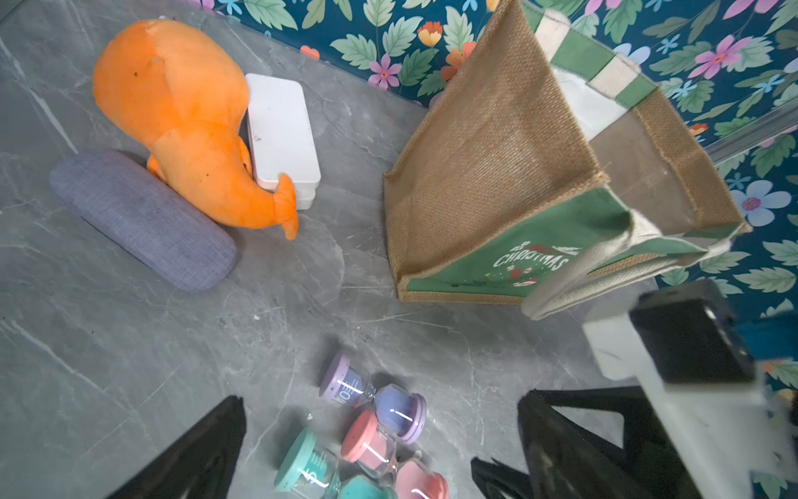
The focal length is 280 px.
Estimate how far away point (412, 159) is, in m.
0.334
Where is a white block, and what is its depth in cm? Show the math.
Position in the image: (283, 129)
Edge pixels: (250, 145), (312, 136)
Size in pixels = √((312 - 250)² + (145 - 136)²) = 63 px
Physical size ≈ 6.7 cm
Distance = focal length × physical size / size in pixels = 280 × 6.7 / 63 = 29.8 cm
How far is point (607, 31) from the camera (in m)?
0.447
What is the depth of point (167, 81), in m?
0.238
